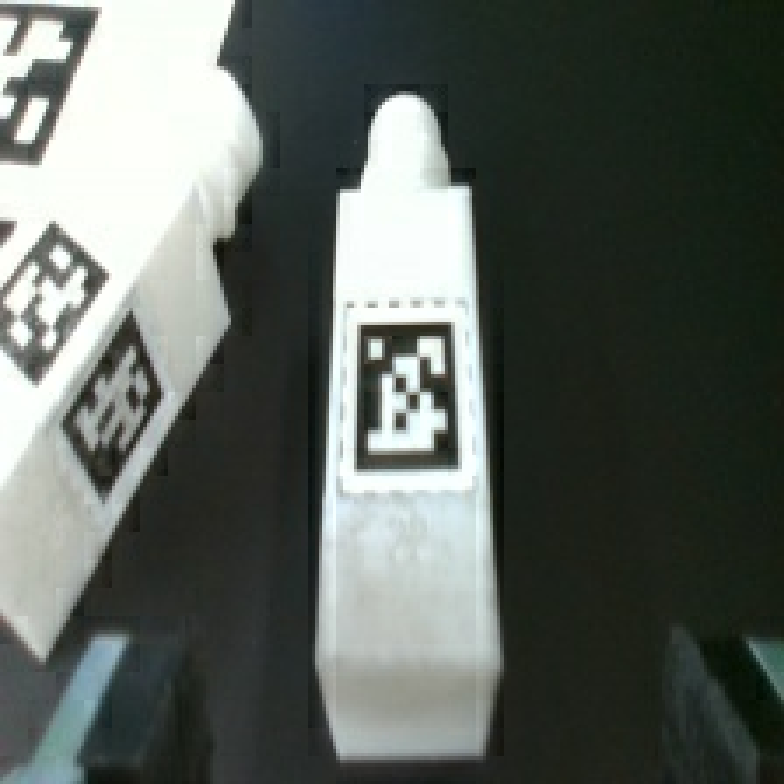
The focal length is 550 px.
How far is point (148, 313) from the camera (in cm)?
12.9
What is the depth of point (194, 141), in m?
0.14
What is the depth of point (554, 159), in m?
0.17
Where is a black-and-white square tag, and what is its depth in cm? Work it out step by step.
Pixel: (106, 421)
Endpoints: (85, 389), (149, 424)
Apparent span = sqrt((149 - 85)**2 + (424 - 389)**2) = 73 px
Actual span ~ 1.8 cm
Depth = focal length * actual span / apparent span = 550 * 1.8 / 73 = 13.6 cm
